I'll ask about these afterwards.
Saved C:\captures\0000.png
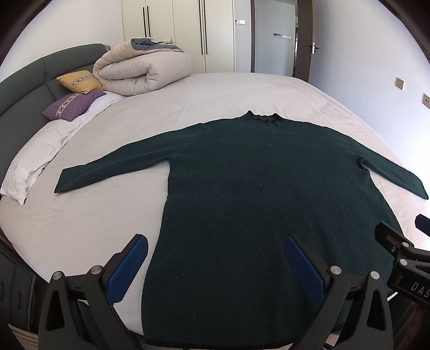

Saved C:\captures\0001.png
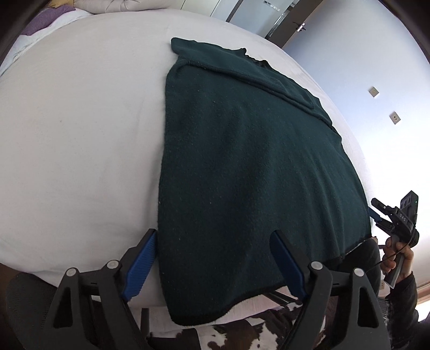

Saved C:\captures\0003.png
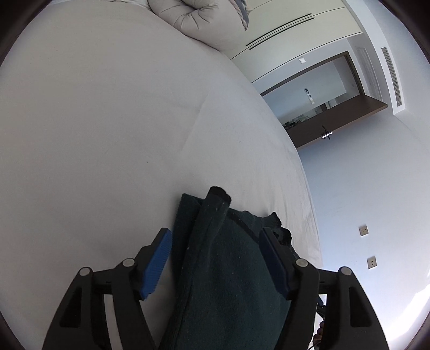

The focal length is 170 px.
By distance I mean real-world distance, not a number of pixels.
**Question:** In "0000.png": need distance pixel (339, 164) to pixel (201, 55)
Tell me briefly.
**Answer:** Approximately 195.2 cm.

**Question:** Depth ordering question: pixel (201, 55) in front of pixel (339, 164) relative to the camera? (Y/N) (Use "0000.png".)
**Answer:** N

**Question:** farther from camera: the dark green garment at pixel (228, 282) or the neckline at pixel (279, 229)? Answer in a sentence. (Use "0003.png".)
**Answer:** It's the neckline.

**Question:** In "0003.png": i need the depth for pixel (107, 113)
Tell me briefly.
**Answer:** Maybe 12.5 cm.

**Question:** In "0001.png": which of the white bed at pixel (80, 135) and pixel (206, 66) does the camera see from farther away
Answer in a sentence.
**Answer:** Pixel (206, 66) sits farther back.

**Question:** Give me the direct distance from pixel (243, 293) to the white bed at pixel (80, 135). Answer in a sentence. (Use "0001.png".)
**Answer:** My estimate is 19.2 cm.

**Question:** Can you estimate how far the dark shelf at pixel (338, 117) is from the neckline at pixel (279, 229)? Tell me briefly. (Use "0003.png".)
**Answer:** Approximately 208.5 cm.

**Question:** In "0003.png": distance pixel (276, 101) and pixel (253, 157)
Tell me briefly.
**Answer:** Just about 286.3 cm.

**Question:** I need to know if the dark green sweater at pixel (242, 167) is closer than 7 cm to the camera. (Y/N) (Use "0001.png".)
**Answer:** N

